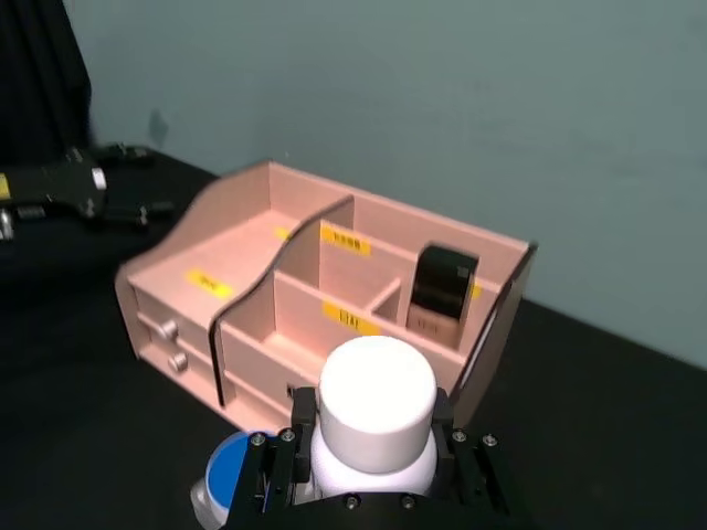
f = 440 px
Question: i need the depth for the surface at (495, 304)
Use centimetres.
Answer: 27.3

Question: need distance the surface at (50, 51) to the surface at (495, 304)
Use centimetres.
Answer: 100.4

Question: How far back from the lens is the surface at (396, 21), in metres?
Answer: 0.484

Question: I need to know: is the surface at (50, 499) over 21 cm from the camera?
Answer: yes

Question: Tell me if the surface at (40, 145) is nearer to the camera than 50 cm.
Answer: no

